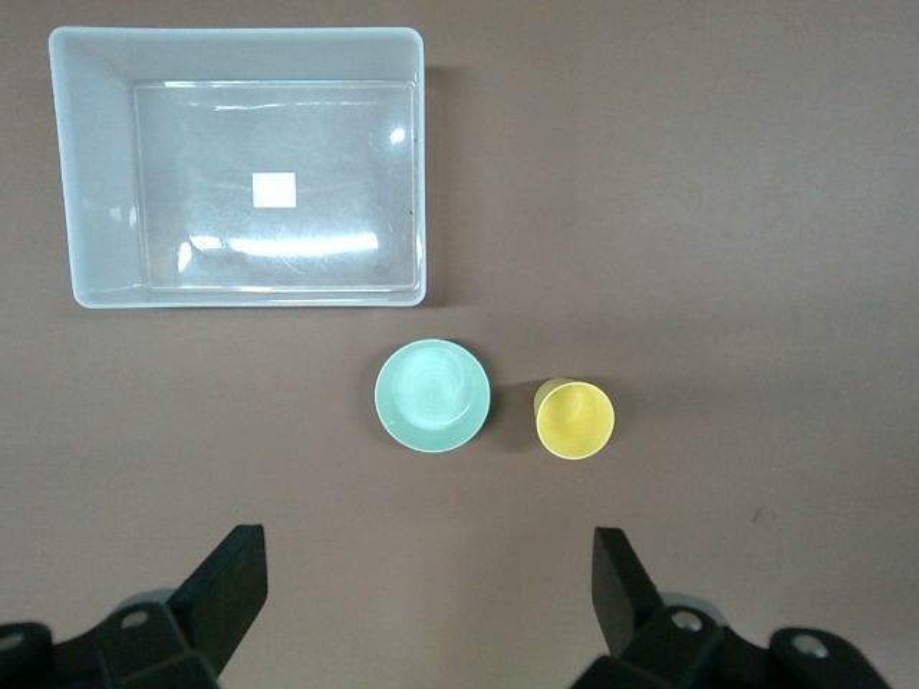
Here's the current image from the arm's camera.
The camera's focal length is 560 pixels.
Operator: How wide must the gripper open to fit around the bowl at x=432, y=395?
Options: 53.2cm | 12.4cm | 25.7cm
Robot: 12.4cm
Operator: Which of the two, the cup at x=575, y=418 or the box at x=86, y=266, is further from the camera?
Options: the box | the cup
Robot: the cup
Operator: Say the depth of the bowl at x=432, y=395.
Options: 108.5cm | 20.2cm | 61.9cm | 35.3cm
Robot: 61.9cm
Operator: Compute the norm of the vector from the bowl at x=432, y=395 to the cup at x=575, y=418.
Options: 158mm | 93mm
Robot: 158mm
